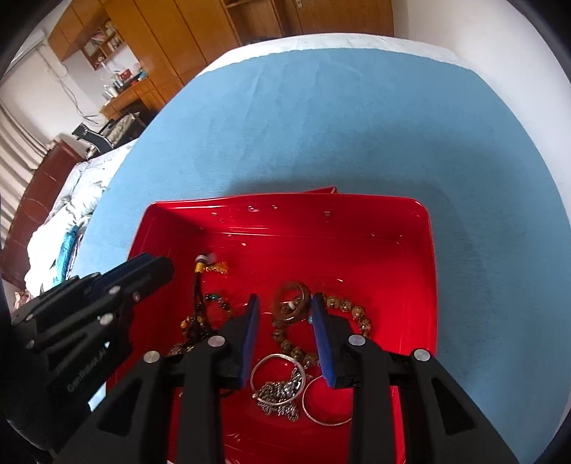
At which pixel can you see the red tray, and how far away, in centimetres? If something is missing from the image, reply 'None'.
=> (421, 250), 13.2 cm
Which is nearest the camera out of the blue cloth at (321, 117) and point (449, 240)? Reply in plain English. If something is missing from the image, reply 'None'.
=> Comparing the blue cloth at (321, 117) and point (449, 240), the smaller distance from the camera belongs to point (449, 240).
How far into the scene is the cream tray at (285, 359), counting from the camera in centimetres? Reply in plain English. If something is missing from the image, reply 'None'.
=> None
